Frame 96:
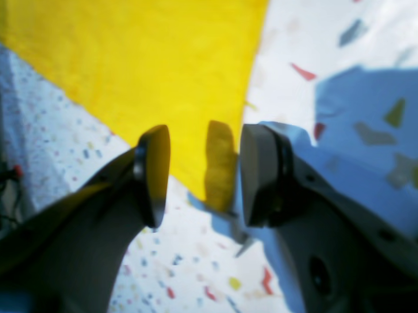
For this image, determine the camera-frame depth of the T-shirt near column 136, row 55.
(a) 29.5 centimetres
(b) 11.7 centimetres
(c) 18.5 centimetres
c
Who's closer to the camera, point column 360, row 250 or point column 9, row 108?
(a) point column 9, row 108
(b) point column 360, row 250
b
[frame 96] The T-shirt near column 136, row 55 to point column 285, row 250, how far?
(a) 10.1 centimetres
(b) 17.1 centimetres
b
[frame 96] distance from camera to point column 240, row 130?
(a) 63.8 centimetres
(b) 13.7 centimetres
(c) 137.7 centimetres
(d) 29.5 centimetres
b
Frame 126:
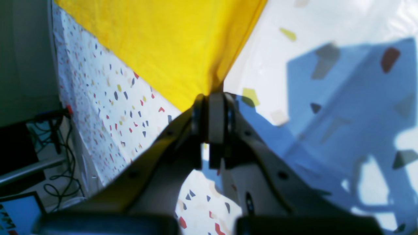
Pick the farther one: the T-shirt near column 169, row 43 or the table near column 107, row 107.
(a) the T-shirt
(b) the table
b
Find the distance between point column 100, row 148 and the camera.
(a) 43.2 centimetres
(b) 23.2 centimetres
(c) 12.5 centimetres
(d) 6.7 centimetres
a
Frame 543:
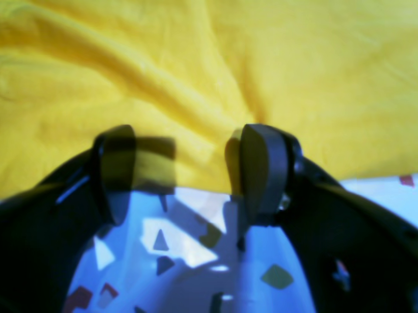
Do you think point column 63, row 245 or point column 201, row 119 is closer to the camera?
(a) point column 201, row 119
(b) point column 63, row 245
b
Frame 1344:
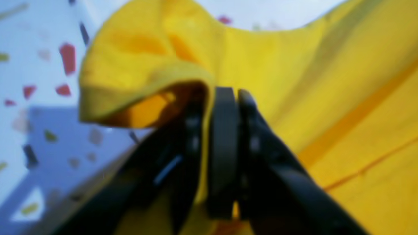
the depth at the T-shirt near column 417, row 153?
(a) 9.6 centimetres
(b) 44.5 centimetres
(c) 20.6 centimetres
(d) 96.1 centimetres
c
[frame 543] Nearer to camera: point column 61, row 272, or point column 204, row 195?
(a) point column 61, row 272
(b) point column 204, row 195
a
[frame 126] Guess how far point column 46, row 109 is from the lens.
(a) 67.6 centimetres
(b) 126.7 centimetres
a
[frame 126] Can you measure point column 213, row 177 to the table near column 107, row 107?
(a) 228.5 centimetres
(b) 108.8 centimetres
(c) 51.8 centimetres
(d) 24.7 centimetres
d
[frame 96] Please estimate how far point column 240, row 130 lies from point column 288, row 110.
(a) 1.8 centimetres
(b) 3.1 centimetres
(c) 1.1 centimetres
b
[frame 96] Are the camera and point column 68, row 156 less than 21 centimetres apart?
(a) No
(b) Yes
a
